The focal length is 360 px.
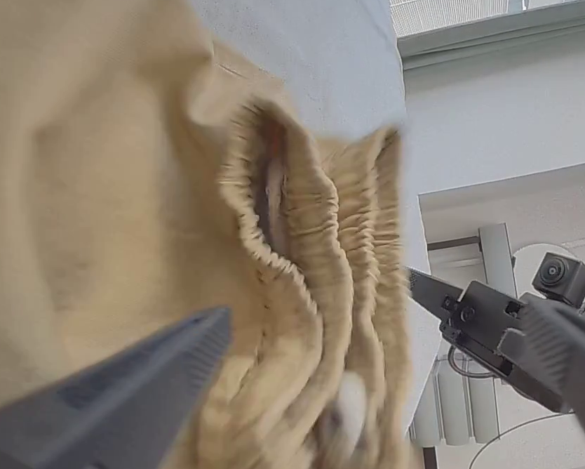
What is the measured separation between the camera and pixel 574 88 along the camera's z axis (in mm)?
1432

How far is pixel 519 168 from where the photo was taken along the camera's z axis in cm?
163.5

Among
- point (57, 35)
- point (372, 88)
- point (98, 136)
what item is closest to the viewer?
point (57, 35)

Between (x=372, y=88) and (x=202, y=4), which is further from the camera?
(x=372, y=88)

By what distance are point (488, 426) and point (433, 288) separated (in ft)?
7.731

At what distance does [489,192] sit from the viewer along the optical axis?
6.347 ft

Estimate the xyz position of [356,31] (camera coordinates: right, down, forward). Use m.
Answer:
(0.103, -0.346, 0.553)

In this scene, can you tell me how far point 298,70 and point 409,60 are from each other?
173.8 centimetres

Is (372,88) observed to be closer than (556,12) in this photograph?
Yes

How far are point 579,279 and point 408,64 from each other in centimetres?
187.6

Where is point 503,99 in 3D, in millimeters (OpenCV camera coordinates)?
(1123, -682, 1628)

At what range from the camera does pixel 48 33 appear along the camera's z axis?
0.098 m

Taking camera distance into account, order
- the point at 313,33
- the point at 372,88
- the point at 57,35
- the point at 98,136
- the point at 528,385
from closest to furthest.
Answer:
the point at 57,35
the point at 98,136
the point at 528,385
the point at 313,33
the point at 372,88

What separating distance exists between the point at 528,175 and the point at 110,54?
198.7 cm

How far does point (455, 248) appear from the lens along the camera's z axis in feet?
7.588

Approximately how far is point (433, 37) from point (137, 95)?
75.07 inches

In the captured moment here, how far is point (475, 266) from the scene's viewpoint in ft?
7.538

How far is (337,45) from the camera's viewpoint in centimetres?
43.7

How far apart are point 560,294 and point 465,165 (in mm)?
1768

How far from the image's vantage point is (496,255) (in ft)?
6.740

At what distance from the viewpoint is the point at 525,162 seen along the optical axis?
5.303 ft

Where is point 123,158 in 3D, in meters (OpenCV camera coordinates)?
(-0.067, -0.026, 0.138)

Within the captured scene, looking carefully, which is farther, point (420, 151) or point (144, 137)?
point (420, 151)
